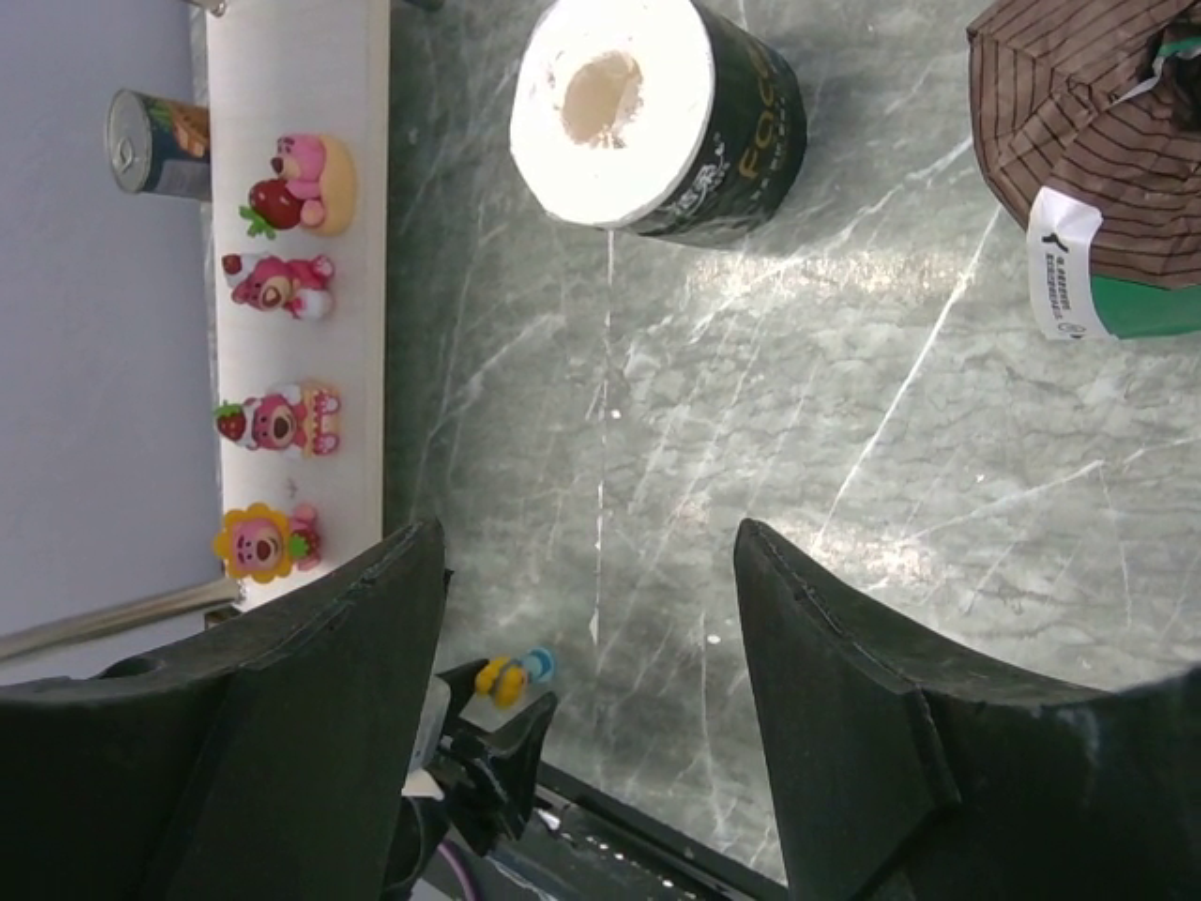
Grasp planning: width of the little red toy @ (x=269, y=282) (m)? 0.032
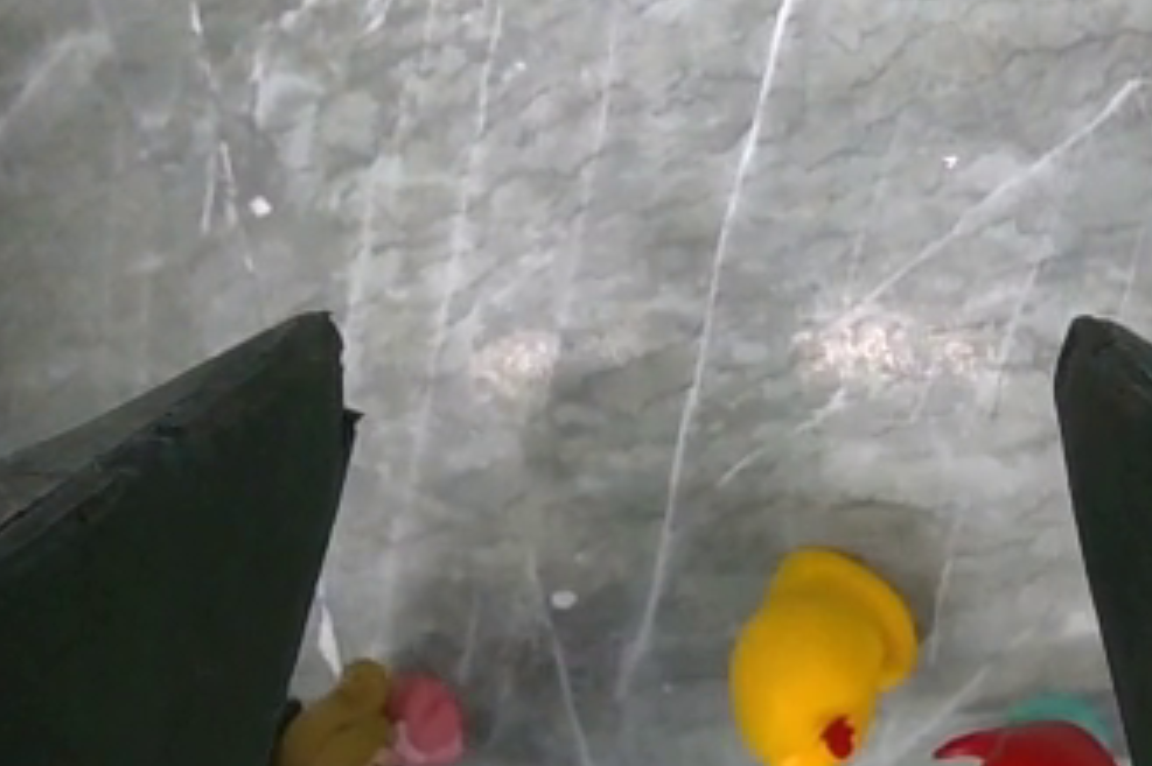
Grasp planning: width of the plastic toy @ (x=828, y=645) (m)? 0.035
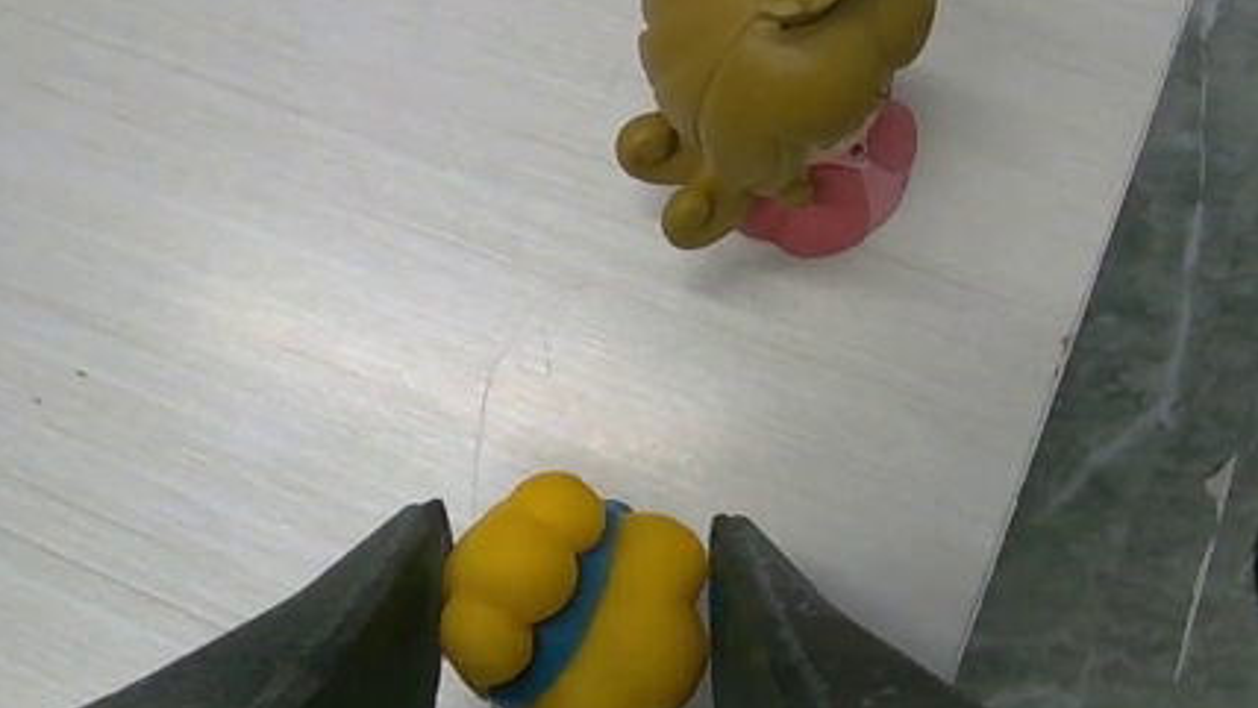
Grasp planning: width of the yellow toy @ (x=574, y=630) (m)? 0.030
